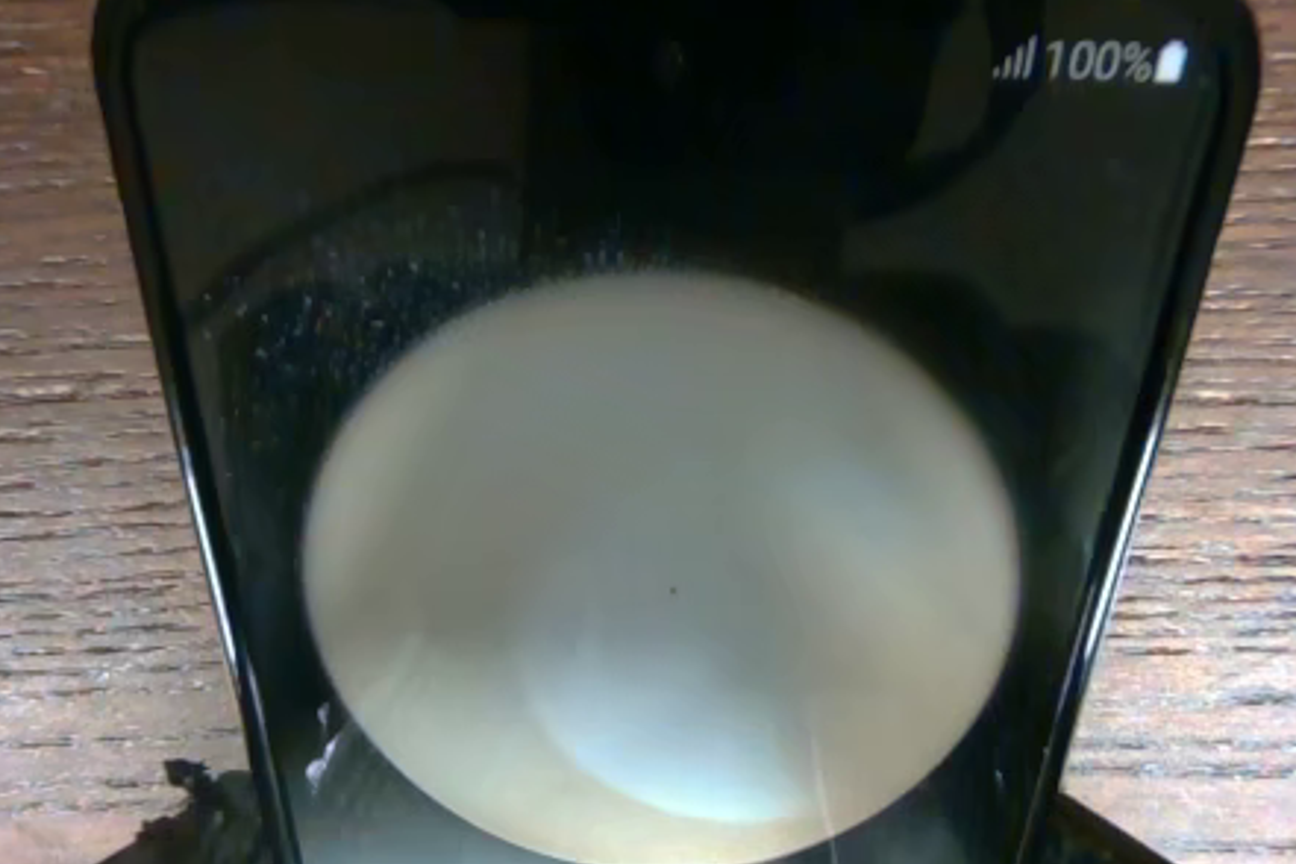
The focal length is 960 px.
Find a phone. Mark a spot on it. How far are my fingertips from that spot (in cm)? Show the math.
Where the fingertips would meet: at (662, 839), depth ≈ 9.5 cm
Phone: at (451, 157), depth ≈ 6.0 cm
Forward = object depth - fingertip depth = 6.0 - 9.5 = -3.5 cm
Right of the fingertips ≈ -1.3 cm
Down from the fingertips ≈ -5.6 cm
Total distance = sqrt(forward^2 + right^2 + down^2) = sqrt((-3.5)^2 + (-1.3)^2 + (-5.6)^2) = 6.7 cm
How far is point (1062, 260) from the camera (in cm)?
6.3
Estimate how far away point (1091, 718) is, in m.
0.09
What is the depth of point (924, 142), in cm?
6.0
